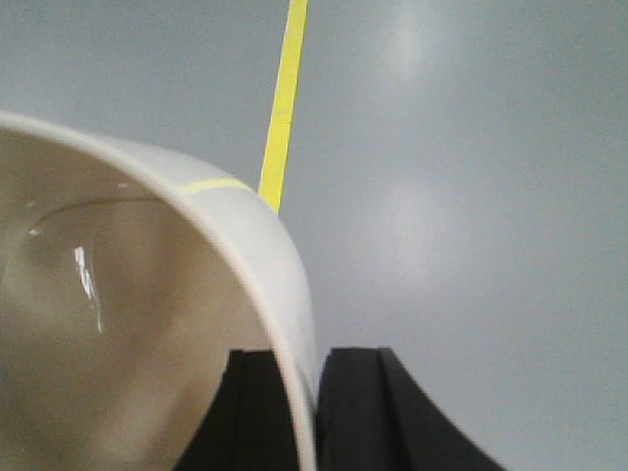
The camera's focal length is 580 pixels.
For the spot at (187, 468) versus the white bin @ (110, 322), the deeper object is the white bin @ (110, 322).
In terms of distance to the camera, between the spot at (141, 322) and the spot at (218, 42) the larger belongs to the spot at (218, 42).
The distance from the camera to the spot at (160, 352) is nineteen centimetres.
Relative to the camera, the spot at (516, 246) sits at a depth of one hundred thirty centimetres.
Measured from the camera, the spot at (235, 217) is thirteen centimetres away.
The spot at (375, 301) appears at a camera distance of one hundred nineteen centimetres.
